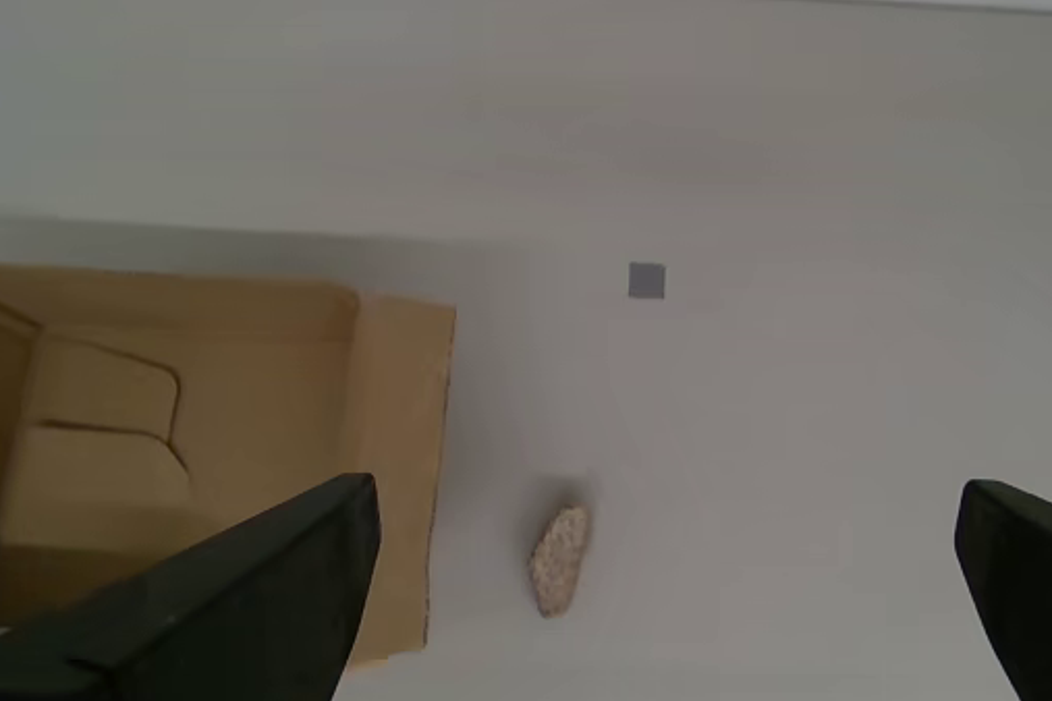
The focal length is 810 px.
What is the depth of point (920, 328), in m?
0.547
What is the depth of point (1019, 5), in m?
0.642
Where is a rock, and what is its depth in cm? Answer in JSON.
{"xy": [557, 556], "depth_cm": 47.2}
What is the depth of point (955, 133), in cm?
58.9
